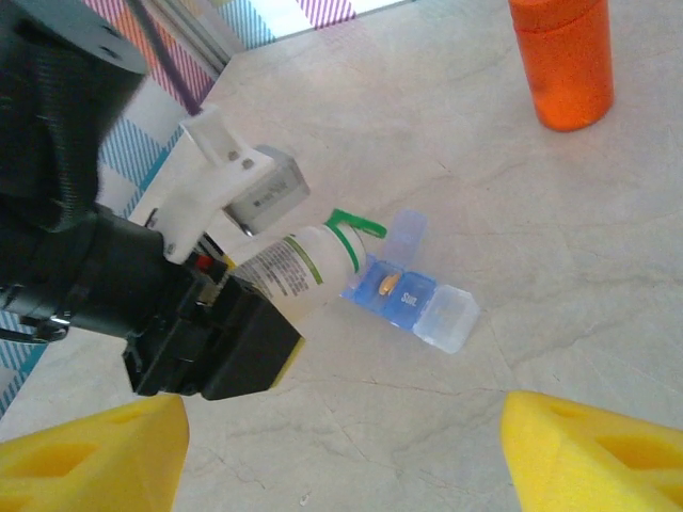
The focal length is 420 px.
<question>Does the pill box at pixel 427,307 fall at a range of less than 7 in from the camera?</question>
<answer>Nope</answer>
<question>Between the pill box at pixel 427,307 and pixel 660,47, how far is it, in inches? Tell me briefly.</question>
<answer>Looks like 10.2 in.</answer>
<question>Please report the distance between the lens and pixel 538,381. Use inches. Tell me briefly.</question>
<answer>It's 9.6 in away.</answer>
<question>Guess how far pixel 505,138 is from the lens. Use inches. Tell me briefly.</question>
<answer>It's about 13.5 in away.</answer>
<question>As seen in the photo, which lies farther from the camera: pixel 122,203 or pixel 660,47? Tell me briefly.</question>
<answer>Pixel 122,203 is the more distant one.</answer>
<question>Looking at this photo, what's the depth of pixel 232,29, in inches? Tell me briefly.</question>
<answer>I'd say 28.6 in.</answer>
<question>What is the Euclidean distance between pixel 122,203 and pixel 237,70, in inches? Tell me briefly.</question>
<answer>Straight line: 12.0 in.</answer>
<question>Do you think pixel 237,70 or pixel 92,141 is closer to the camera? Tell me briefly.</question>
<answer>Pixel 92,141 is the nearer one.</answer>
